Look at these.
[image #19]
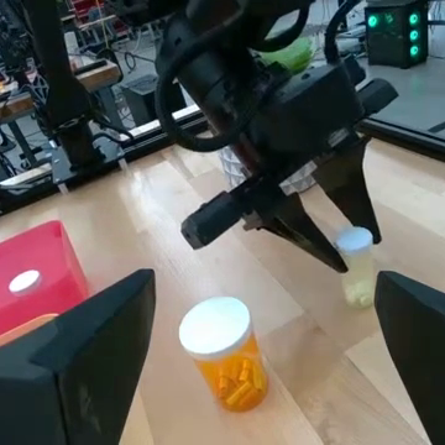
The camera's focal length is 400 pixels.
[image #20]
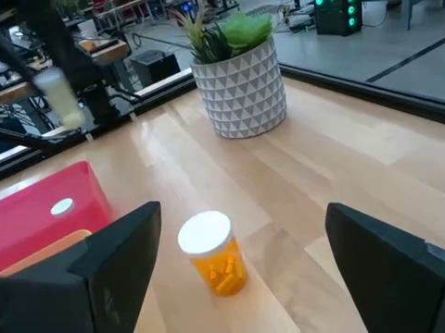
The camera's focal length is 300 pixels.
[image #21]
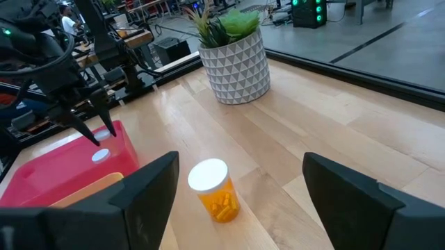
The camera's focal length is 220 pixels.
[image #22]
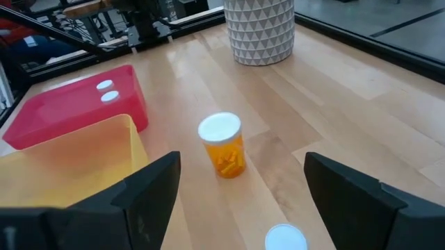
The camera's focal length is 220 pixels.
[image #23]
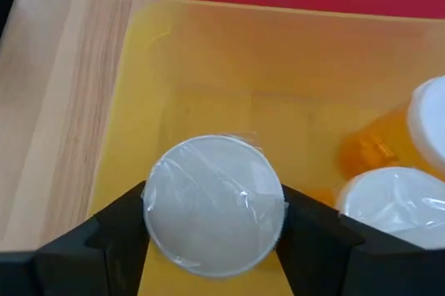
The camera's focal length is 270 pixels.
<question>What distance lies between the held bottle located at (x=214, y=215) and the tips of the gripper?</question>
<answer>About 26 millimeters.</answer>
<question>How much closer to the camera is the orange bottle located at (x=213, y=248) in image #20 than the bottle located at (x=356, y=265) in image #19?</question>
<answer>65 millimeters.</answer>
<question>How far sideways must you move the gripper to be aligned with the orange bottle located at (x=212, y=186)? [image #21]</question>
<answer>Left: 20 millimeters.</answer>
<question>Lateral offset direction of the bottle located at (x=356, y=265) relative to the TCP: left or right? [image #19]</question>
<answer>Right.</answer>
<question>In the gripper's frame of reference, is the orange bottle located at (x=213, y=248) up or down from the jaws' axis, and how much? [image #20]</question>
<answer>Down: 83 millimeters.</answer>
